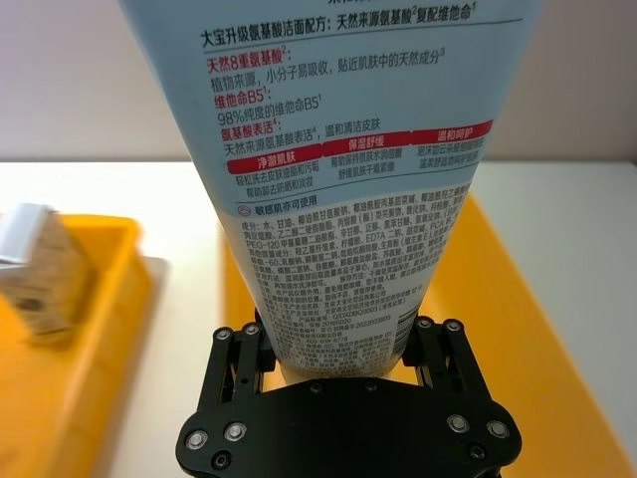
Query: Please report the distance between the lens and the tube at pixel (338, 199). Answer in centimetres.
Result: 8.5 cm
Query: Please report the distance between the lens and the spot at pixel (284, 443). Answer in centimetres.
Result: 10.2 cm
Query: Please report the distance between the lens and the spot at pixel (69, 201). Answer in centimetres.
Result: 44.2 cm
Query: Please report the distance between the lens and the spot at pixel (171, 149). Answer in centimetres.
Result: 50.1 cm
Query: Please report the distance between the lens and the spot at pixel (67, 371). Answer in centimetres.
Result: 32.7 cm
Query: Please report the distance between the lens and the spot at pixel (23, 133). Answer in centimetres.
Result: 46.3 cm
